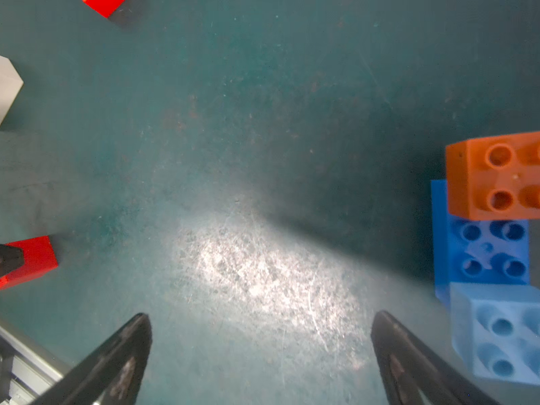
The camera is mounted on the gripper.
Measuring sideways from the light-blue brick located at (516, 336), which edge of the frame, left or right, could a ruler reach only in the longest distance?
left
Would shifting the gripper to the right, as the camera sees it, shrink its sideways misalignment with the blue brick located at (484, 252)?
yes
